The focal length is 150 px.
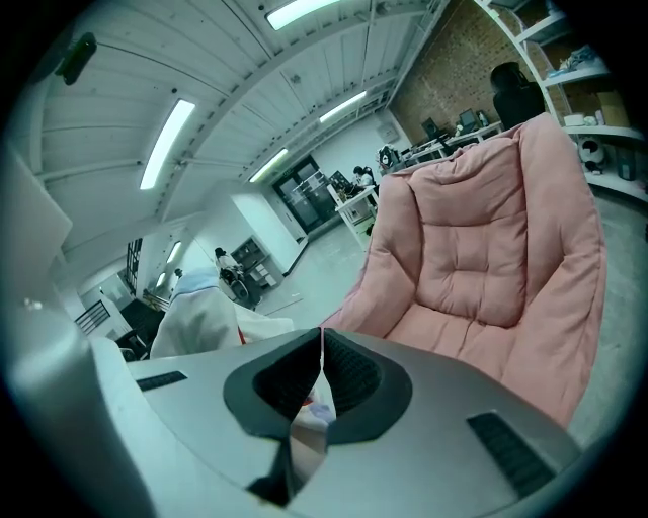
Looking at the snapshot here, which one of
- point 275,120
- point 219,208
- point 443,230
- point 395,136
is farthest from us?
point 395,136

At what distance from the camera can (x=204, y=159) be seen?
2.036 metres

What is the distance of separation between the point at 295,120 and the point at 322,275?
140.09 inches

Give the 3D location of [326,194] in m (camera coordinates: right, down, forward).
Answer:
(0.061, -2.008, 4.768)

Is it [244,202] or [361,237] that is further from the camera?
[244,202]

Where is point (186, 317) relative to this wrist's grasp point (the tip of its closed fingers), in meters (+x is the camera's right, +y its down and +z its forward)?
(-0.114, 0.000, -0.004)

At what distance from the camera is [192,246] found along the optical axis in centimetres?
385.3

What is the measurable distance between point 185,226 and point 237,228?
204.6 centimetres

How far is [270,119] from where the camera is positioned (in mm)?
2343

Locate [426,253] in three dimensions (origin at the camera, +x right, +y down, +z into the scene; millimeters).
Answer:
(367, -12, 494)

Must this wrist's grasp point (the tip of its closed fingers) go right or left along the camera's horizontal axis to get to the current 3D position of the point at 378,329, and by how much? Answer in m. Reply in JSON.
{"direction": "right", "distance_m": 0.182}

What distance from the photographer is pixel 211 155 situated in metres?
2.138

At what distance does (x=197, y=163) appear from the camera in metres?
2.004

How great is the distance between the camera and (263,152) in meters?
3.349

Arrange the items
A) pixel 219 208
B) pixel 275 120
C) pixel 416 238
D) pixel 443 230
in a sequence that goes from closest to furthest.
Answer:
pixel 443 230 < pixel 416 238 < pixel 275 120 < pixel 219 208

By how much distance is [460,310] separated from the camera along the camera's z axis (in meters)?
0.379

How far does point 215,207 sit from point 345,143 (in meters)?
4.226

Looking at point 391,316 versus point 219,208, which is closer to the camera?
point 391,316

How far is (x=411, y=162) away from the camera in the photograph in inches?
147.27

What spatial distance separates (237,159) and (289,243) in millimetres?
2585

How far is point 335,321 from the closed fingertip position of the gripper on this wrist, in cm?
40.7

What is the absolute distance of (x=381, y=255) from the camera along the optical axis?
21.49 inches

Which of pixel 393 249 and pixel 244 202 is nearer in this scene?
pixel 393 249

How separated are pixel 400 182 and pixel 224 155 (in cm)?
345.3

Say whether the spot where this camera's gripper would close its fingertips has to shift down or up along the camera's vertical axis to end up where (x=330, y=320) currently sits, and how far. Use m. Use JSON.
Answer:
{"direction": "down", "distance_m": 0.160}

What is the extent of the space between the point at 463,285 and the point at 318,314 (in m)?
1.616

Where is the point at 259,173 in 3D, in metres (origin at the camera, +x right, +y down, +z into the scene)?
(-1.619, -2.079, 3.395)
